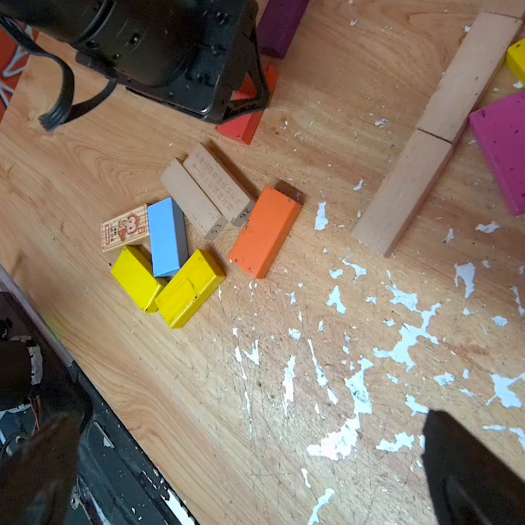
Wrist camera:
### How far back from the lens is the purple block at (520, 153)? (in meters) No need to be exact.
0.20 meters.

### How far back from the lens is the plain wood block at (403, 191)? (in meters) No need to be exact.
0.23 meters.

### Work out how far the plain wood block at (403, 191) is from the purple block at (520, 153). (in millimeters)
63 millimeters.

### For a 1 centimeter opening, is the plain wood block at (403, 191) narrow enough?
No.

